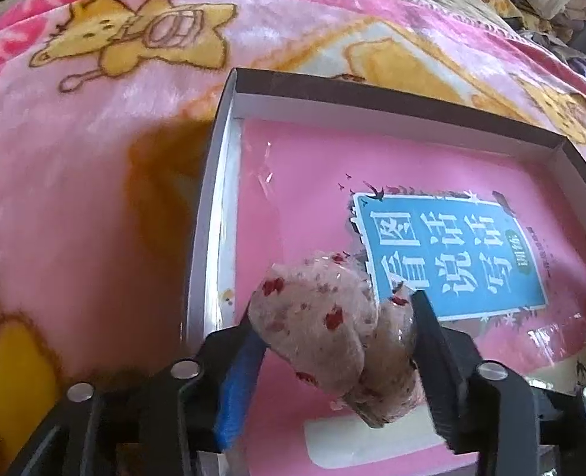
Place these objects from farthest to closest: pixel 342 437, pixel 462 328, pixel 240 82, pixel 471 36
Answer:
pixel 471 36 > pixel 240 82 > pixel 462 328 > pixel 342 437

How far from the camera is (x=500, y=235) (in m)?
0.21

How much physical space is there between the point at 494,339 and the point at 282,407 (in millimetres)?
118

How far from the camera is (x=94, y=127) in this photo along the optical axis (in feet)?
0.68

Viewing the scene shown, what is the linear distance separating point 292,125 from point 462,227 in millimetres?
131

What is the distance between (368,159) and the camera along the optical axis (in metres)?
0.24

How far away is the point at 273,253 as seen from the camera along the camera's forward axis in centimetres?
18.2

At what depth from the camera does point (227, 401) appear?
0.243ft

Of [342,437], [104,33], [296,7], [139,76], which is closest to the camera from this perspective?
[342,437]

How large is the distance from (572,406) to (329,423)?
0.10 m

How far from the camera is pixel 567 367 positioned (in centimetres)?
16.4

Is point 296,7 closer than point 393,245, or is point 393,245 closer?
point 393,245

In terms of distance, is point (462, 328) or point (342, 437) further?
point (462, 328)

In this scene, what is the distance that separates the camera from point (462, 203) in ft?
0.73

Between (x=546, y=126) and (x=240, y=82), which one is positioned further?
(x=546, y=126)

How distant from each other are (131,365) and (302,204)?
0.405 ft

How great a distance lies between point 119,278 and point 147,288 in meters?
0.01

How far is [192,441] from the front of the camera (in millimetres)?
67

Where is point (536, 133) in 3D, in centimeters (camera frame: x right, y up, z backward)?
(21.3, 9.1, -26.0)

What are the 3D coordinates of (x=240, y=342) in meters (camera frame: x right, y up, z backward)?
(-0.014, -0.027, -0.093)

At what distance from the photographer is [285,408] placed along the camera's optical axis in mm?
138

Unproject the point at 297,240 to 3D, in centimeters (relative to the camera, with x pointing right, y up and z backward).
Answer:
(0.2, -0.1, -18.9)

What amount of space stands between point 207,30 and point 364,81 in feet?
0.53
